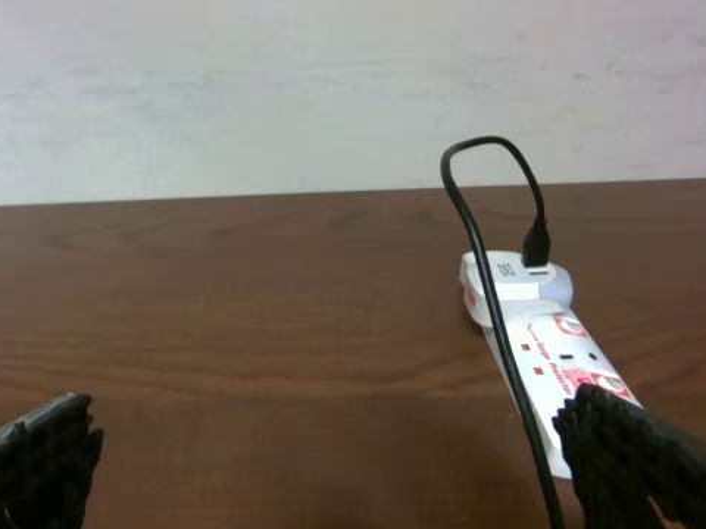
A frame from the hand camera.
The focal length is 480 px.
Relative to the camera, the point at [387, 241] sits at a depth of 19.8in.
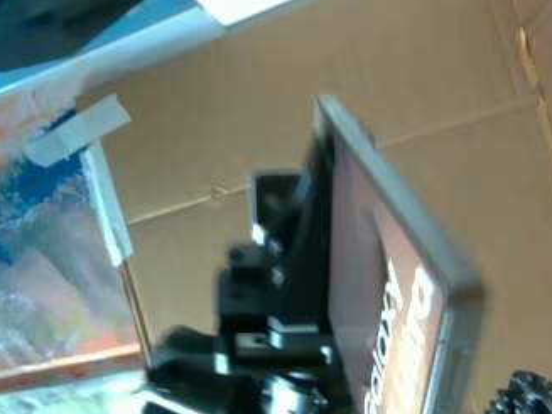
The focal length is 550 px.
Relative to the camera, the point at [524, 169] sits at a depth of 27.1in.
